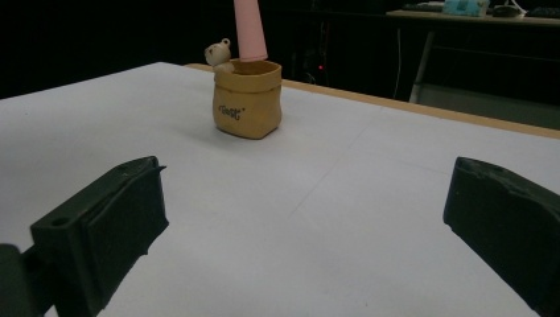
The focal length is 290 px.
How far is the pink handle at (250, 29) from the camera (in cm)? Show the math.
Actual size ≈ 2.7 cm
Edges: (237, 31), (261, 29)
Apparent size = √((261 − 237)² + (31 − 29)²) = 24 px
Depth = focal length × actual size / apparent size = 290 × 2.7 / 24 = 32.6 cm
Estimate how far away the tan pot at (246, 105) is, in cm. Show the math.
Actual size ≈ 7.6 cm
Edges: (214, 99), (279, 99)
Apparent size = 279 − 214 = 65 px
Depth = focal length × actual size / apparent size = 290 × 7.6 / 65 = 33.9 cm
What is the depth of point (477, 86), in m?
1.435
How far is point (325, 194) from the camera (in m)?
0.252
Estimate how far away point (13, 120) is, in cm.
38.0
